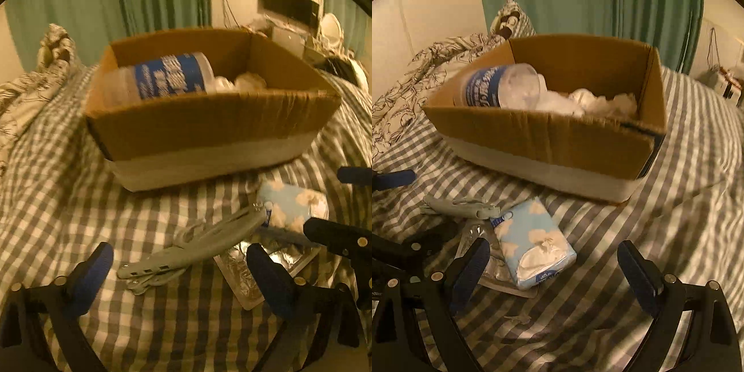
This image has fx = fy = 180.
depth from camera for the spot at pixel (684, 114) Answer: 22.2 centimeters
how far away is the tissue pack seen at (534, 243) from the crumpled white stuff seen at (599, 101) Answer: 17.3 centimeters
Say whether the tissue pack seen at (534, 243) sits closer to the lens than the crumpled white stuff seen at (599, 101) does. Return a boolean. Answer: true
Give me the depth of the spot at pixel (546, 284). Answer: 12.8 centimeters
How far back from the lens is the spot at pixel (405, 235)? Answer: 15.1 centimeters
